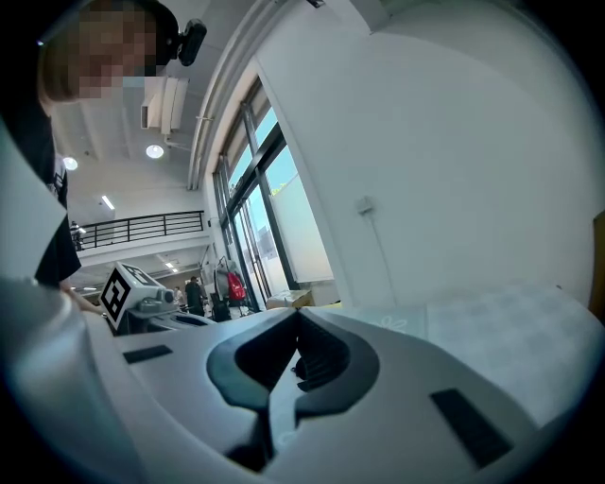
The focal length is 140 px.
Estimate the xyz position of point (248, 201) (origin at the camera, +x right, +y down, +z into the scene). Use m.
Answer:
(-0.968, -0.686, 2.423)

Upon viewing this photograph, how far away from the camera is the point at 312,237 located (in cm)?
149.9

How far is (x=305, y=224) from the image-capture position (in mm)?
1538

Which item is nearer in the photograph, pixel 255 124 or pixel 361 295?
pixel 361 295

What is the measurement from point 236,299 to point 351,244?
2515mm

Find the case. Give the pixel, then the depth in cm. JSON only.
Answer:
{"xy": [299, 371], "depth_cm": 29.7}

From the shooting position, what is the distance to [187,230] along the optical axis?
3.824 metres

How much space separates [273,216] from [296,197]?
49.7cm

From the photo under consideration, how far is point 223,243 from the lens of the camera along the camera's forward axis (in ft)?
11.922

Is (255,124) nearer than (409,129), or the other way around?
(409,129)

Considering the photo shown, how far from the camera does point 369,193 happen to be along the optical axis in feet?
2.424

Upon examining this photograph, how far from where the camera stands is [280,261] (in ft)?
6.274

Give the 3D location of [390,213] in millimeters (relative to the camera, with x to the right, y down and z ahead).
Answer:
(464, -141, 673)

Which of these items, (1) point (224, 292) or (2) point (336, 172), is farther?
(1) point (224, 292)

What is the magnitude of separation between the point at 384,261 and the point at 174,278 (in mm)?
6060

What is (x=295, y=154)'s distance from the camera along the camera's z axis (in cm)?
105.3

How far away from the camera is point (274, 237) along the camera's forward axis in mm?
1906

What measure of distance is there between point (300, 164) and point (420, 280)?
1095mm
